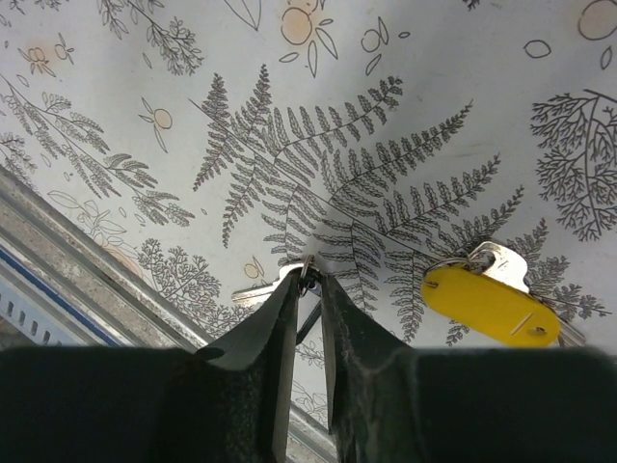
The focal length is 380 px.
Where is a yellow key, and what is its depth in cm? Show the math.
Position in the image: (497, 309)
Opposite edges: (445, 267), (559, 322)
Apparent span = √((559 - 445)² + (322 - 267)²) = 127 px
Real span ≈ 4.2 cm
Depth = focal length · real span / apparent span = 380 · 4.2 / 127 = 12.6 cm
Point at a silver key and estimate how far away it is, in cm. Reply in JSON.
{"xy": [245, 298], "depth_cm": 17.9}
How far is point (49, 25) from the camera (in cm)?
14.9
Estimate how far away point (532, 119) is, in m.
0.107
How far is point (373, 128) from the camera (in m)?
0.123
